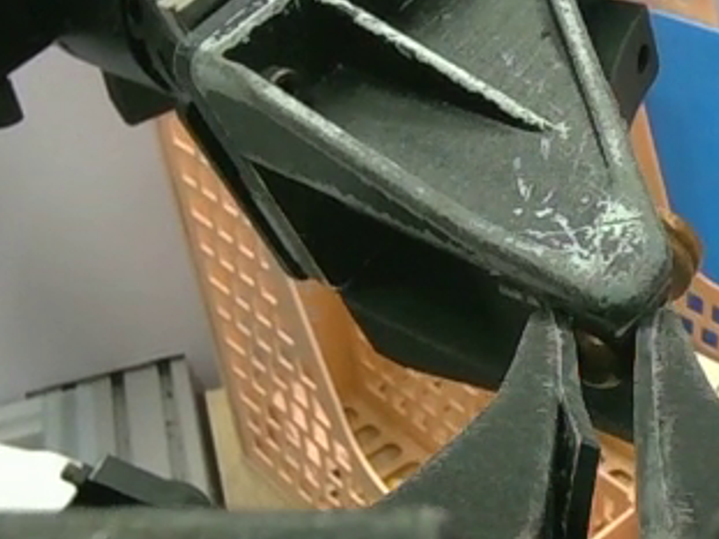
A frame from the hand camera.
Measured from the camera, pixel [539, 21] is 16.6 cm away.
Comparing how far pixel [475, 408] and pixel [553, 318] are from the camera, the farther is pixel [475, 408].
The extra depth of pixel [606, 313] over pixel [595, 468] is 3.0 cm.
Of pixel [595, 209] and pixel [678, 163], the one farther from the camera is pixel [678, 163].
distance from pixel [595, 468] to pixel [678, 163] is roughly 54.9 cm
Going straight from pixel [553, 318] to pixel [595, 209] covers 1.6 cm.
